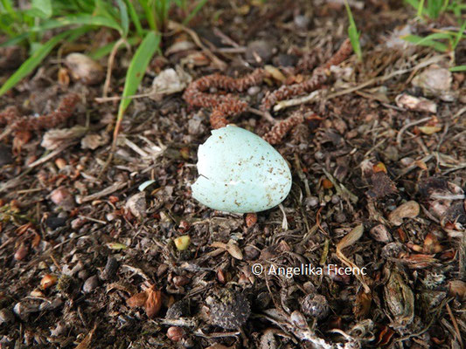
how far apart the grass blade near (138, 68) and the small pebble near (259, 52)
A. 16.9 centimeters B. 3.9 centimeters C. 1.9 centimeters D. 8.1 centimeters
B
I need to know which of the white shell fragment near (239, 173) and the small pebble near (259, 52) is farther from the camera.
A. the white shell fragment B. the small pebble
B
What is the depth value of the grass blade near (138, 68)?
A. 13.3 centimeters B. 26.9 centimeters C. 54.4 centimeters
A
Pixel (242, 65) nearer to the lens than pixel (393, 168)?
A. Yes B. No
B
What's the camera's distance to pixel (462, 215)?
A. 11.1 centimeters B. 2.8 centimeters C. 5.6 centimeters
A
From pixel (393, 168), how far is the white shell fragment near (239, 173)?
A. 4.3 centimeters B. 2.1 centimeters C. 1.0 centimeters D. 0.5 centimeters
A
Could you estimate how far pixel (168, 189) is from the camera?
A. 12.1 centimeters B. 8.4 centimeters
A
